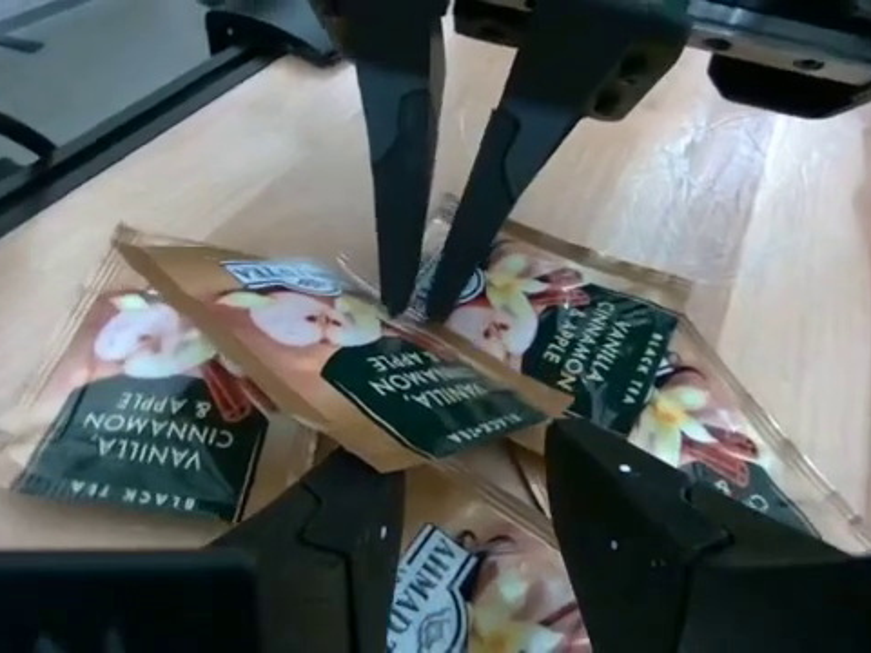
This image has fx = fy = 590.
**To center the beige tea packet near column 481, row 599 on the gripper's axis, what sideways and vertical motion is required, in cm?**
Roughly 0.2cm right and 3.1cm down.

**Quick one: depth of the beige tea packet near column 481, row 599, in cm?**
11.1cm, roughly.

